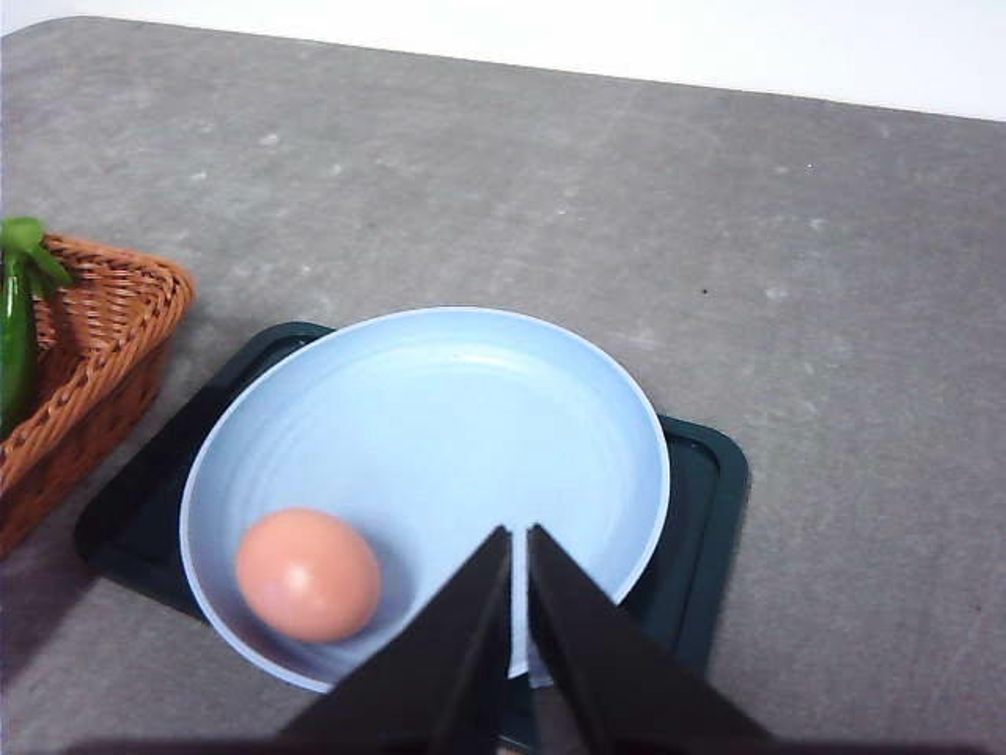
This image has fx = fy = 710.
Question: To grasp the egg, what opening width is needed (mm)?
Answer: 54 mm

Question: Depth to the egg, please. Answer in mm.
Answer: 247 mm

